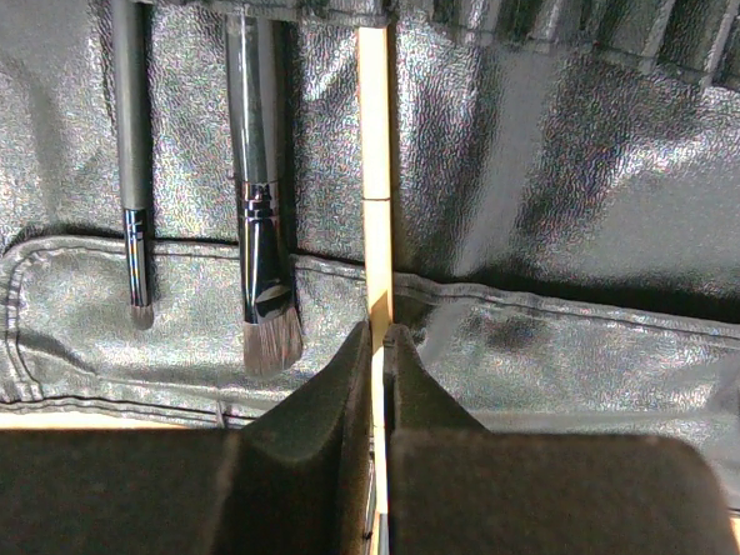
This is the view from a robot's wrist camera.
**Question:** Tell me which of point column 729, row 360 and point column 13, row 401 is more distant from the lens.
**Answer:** Point column 13, row 401.

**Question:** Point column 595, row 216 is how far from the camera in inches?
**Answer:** Approximately 5.0in.

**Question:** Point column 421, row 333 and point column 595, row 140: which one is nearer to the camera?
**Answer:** Point column 595, row 140.

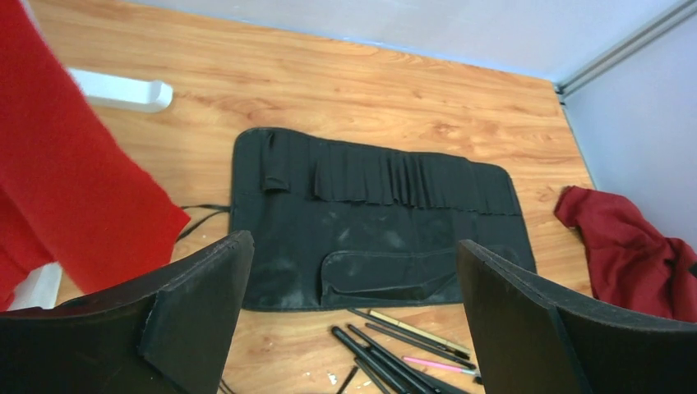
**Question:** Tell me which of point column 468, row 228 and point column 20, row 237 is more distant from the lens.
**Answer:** Point column 468, row 228.

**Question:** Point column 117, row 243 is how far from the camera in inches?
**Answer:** Approximately 7.5in.

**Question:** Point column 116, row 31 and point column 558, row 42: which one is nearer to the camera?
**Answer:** Point column 116, row 31.

